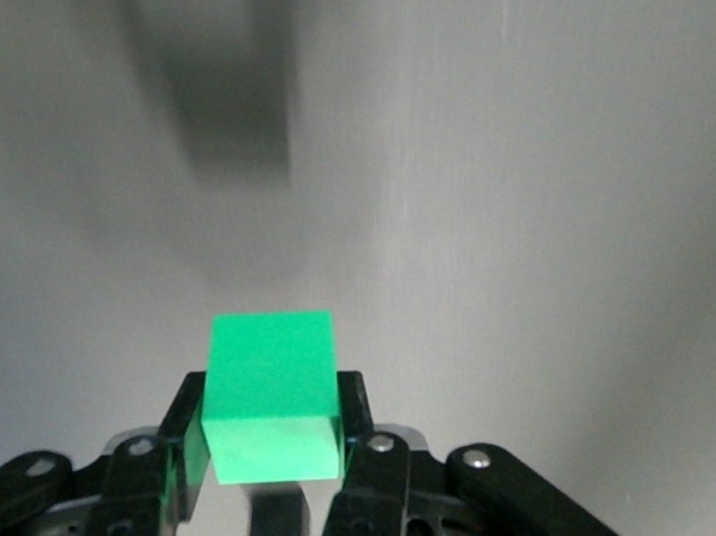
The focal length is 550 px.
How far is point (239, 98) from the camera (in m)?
0.187
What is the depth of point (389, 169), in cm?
20.3
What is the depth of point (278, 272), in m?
0.236
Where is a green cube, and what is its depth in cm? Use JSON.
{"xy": [272, 403], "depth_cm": 13.9}
